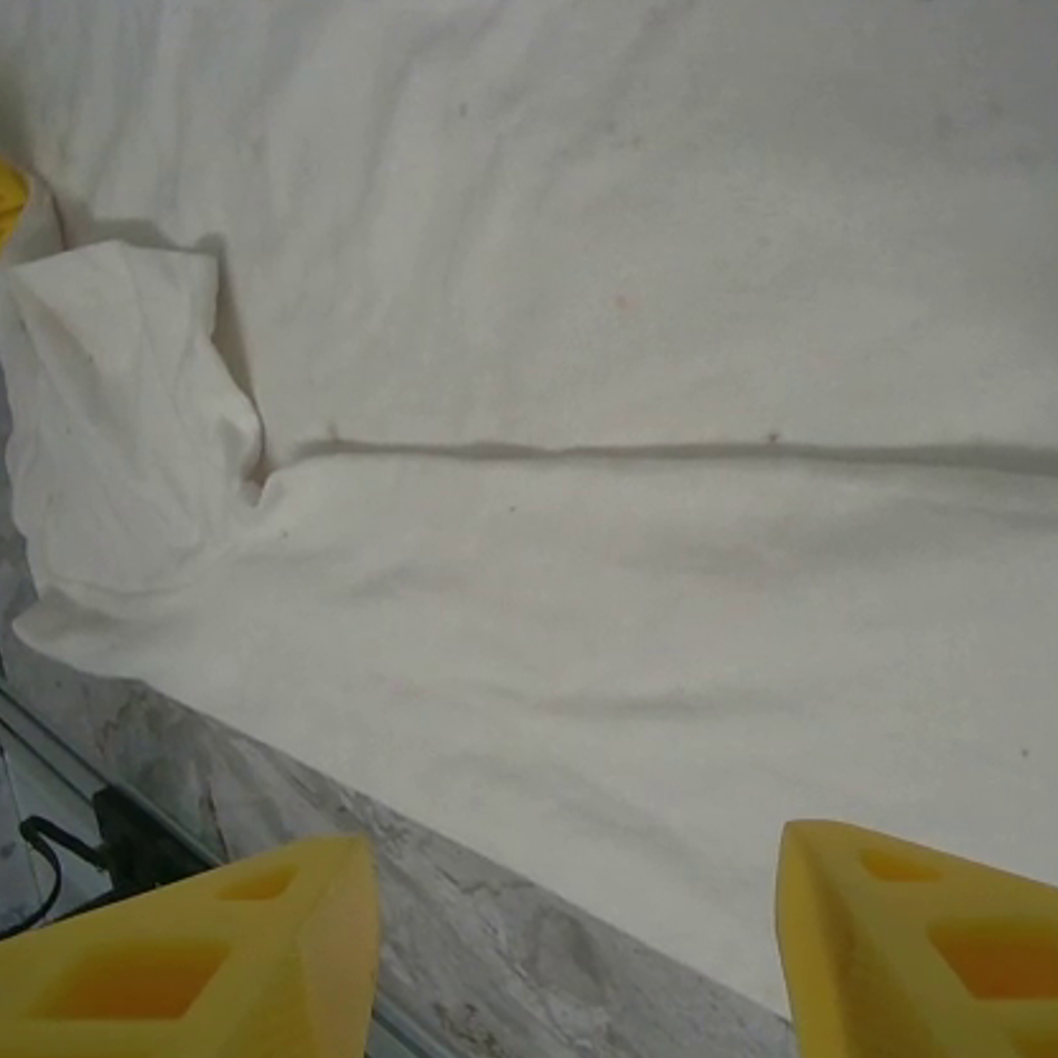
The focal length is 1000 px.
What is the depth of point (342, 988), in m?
0.08
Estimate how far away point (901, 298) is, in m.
0.16
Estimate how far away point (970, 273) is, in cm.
15.1
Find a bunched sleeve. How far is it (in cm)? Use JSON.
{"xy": [133, 420], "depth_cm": 38.3}
